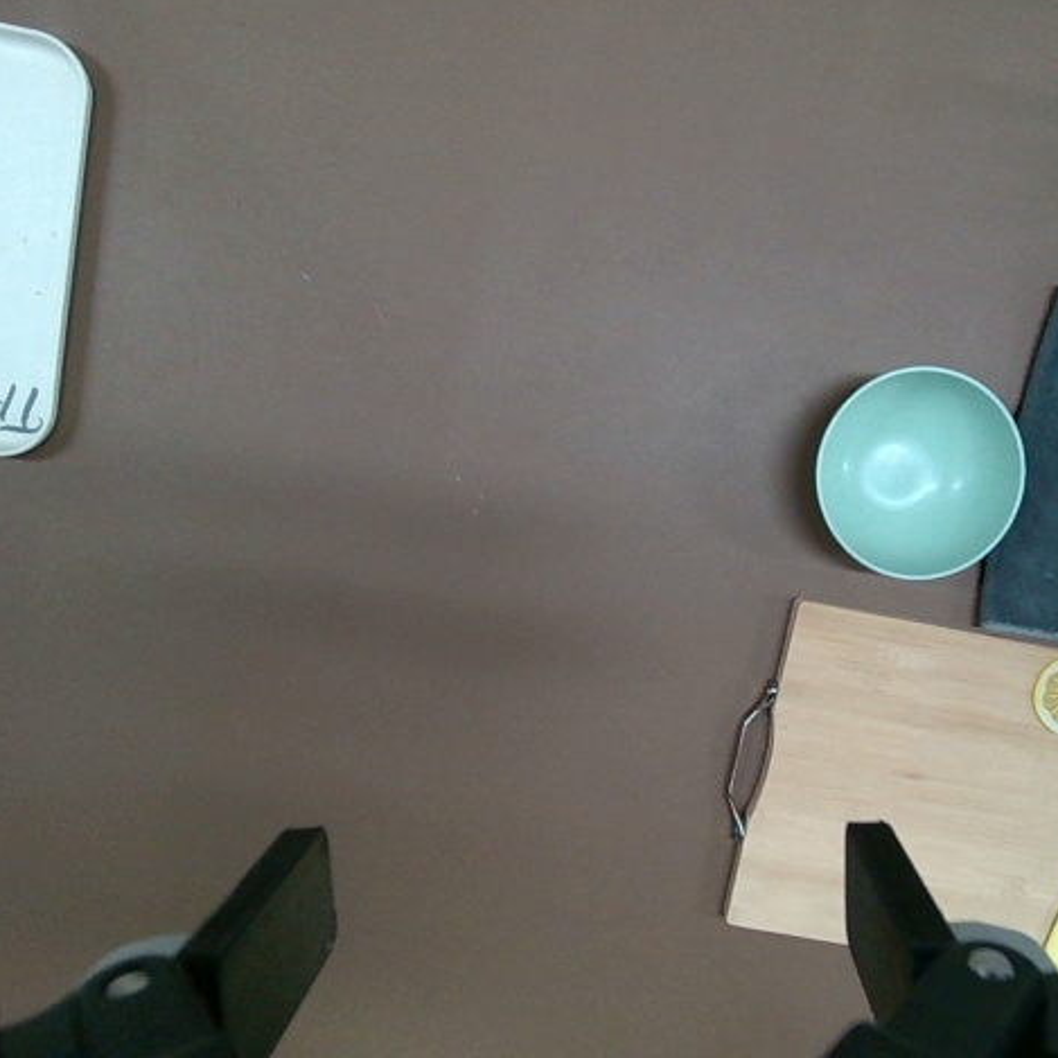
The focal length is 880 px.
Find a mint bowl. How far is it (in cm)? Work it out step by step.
Pixel: (921, 450)
Opposite edges: (921, 366), (921, 578)
Size in the image = 578 − 366 = 212 px
Actual size ≈ 13.4 cm
Distance = focal length × actual size / size in the image = 880 × 13.4 / 212 = 55.6 cm
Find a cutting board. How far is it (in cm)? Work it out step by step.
Pixel: (905, 725)
Opposite edges: (959, 921), (1009, 641)
Size in the image = √((1009 − 959)² + (921 − 641)²) = 284 px
Actual size ≈ 20.3 cm
Distance = focal length × actual size / size in the image = 880 × 20.3 / 284 = 62.9 cm
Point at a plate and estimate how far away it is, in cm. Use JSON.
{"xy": [3, 89], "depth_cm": 54.0}
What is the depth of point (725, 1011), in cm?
62.5
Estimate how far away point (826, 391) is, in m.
0.585
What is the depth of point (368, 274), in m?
0.565
